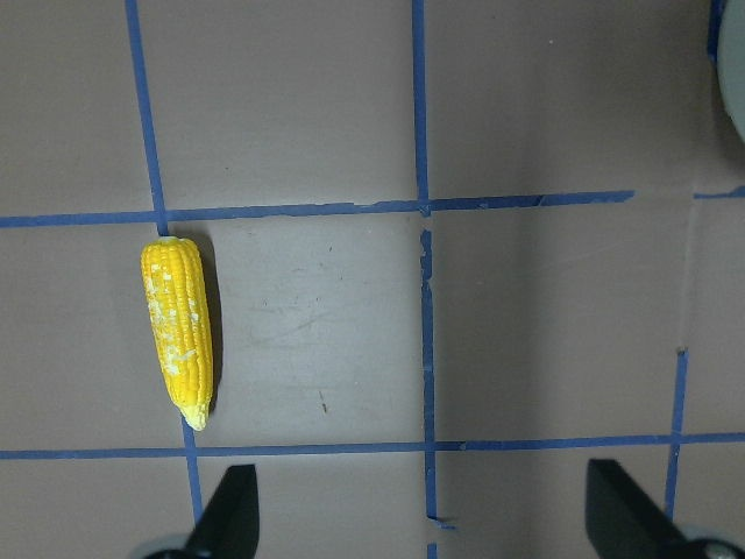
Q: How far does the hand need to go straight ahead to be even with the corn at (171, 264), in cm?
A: Approx. 29.0 cm.
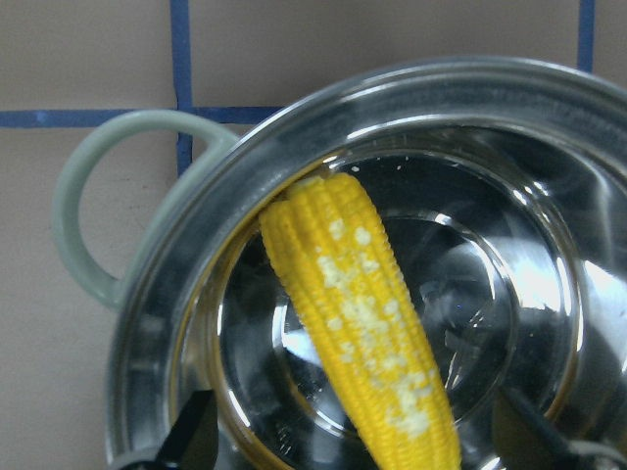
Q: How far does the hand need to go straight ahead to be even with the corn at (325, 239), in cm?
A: Approx. 2.6 cm.
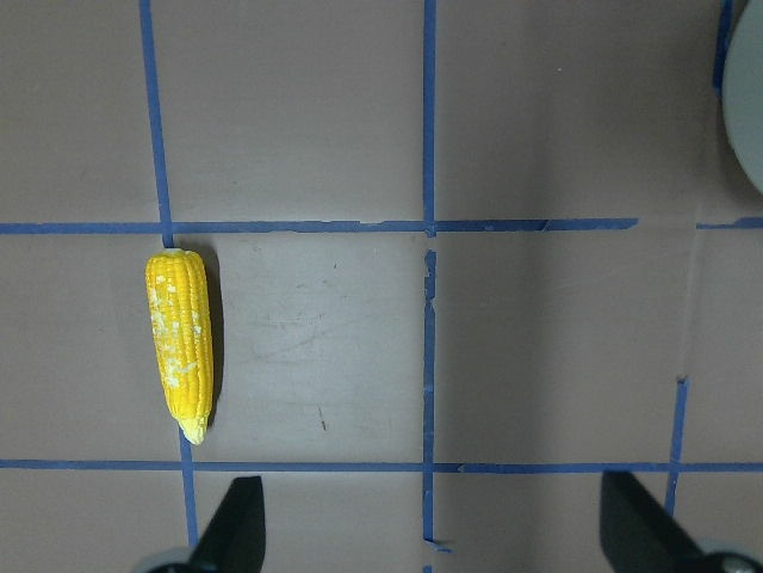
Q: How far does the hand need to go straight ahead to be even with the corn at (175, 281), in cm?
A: Approx. 30.1 cm.
